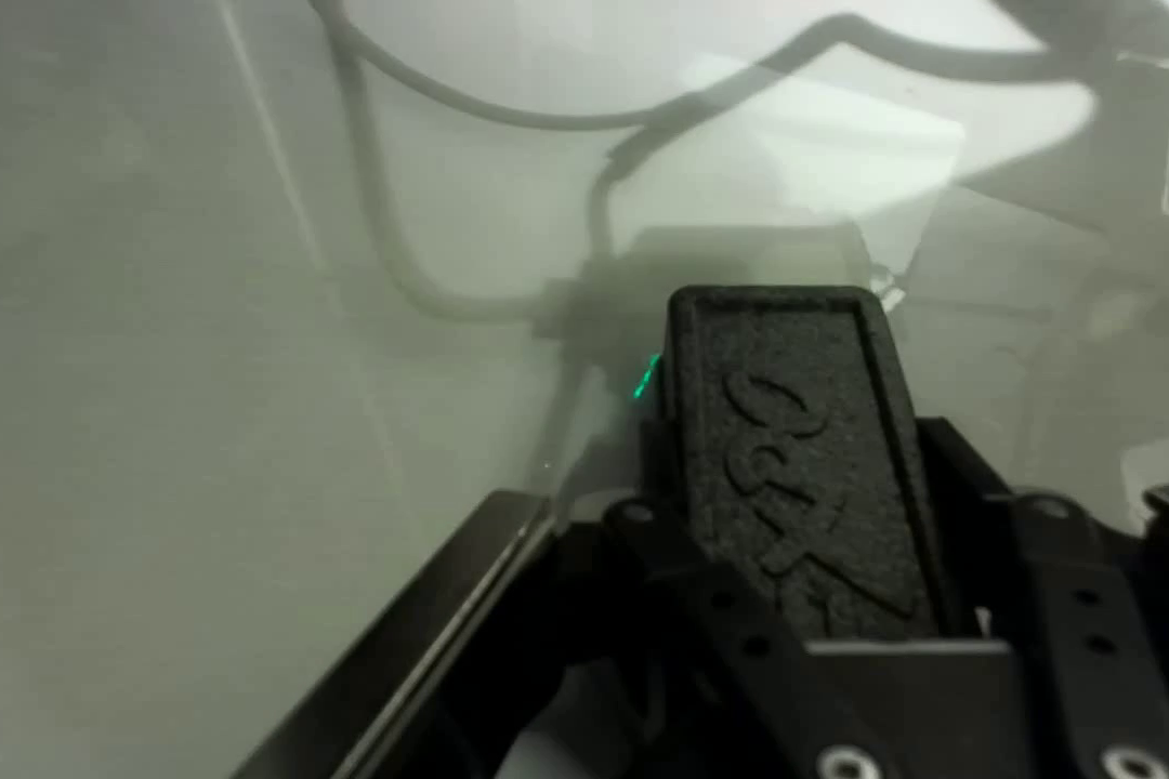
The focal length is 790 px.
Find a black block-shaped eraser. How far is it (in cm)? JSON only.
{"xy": [798, 373], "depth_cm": 16.4}
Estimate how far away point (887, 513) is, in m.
0.143
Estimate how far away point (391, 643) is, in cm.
9.3
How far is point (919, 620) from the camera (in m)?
0.131
